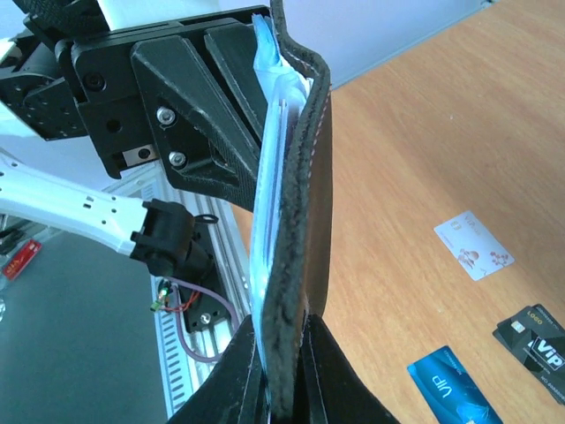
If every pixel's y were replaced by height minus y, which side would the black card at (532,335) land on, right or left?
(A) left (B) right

B

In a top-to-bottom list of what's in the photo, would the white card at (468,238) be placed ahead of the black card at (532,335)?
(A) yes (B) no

A

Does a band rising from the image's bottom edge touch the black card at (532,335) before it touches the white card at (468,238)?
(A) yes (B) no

A

